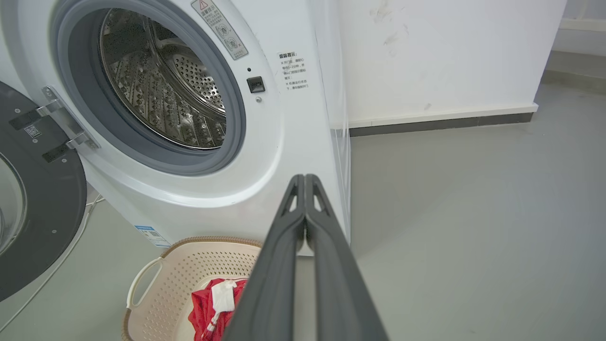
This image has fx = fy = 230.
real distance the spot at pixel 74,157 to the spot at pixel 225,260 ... 400 millimetres
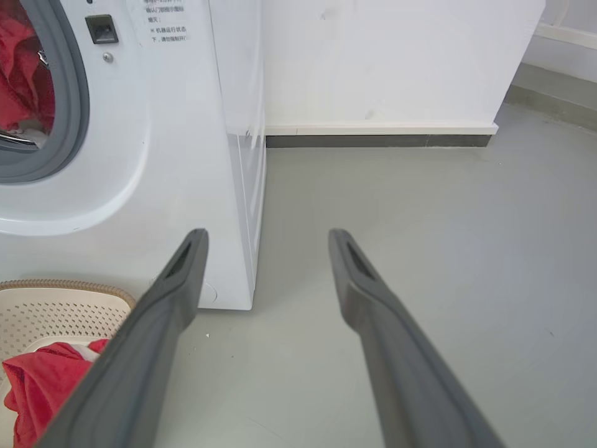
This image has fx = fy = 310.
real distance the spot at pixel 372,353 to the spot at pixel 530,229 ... 856 millimetres
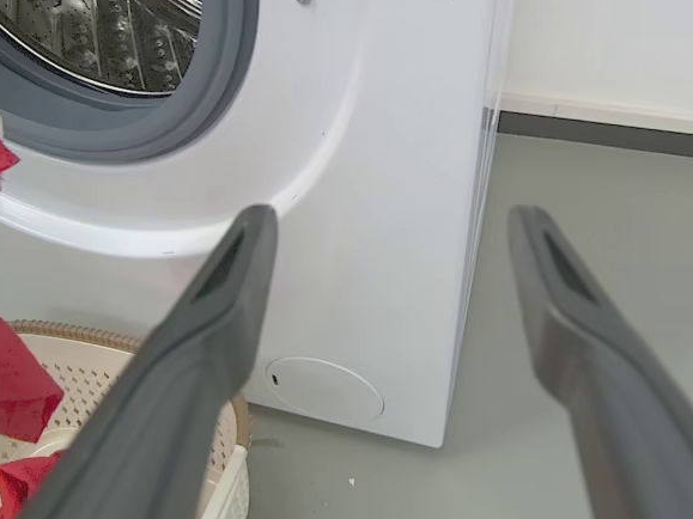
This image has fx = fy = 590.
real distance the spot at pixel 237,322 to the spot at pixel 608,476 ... 53 millimetres
